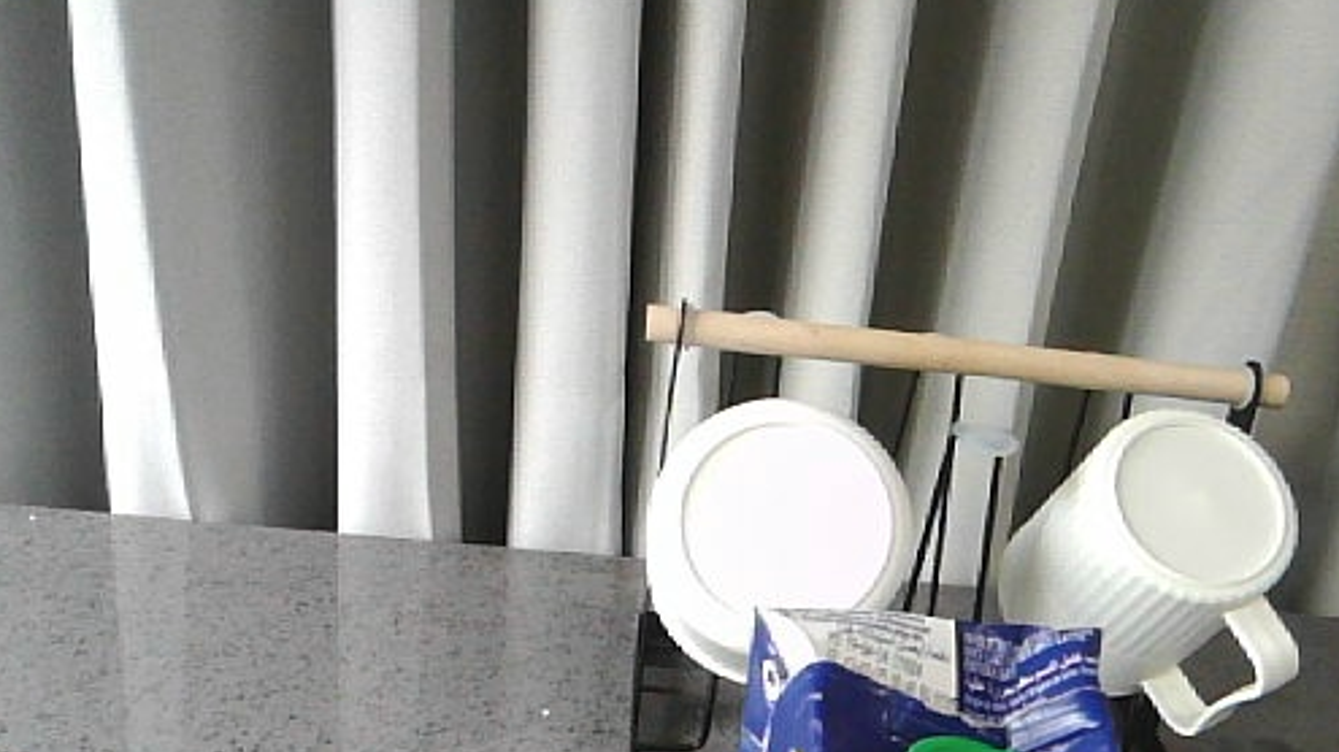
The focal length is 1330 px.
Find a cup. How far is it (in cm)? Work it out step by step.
Location: (1161, 545)
Opposite edges: (1072, 476), (1291, 678)
Size in pixels = √((1291 − 1072)² + (678 − 476)²) = 298 px
True size ≈ 10.0 cm
Distance = focal length × true size ÷ size in pixels = 1330 × 10.0 ÷ 298 = 44.6 cm
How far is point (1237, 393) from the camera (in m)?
0.509
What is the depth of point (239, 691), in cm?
53.7
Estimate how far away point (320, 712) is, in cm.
53.2
